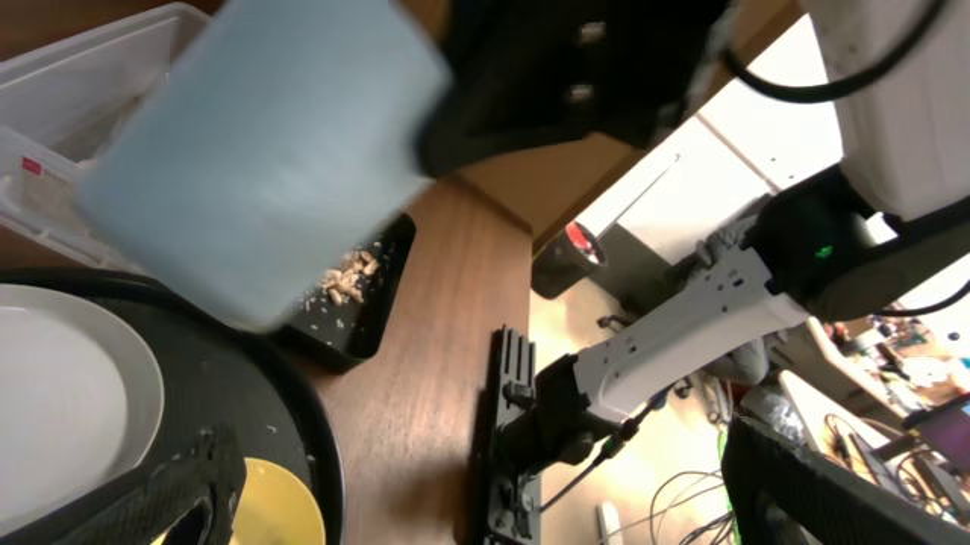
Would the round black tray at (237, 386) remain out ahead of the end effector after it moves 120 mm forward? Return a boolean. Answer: true
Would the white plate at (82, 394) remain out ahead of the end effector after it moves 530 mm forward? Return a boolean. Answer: false
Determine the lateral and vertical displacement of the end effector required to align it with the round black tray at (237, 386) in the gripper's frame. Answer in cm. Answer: 22.2 cm left, 21.1 cm down
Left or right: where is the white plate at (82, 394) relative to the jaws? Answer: left
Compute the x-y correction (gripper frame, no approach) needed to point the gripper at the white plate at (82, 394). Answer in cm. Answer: 29.8 cm left, 16.7 cm down
